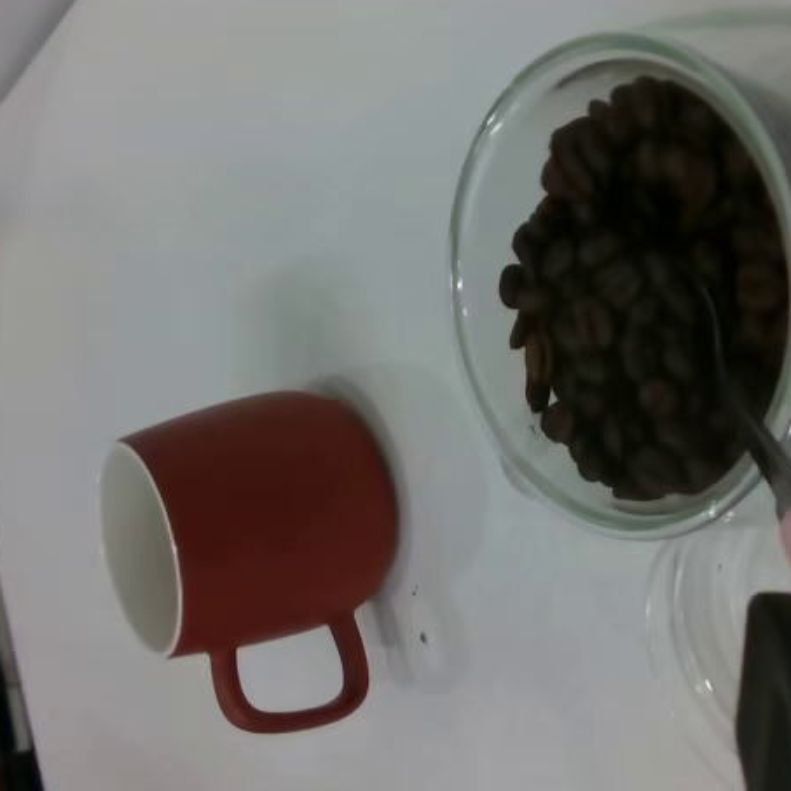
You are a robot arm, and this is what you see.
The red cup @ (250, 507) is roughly 10.6 cm across.
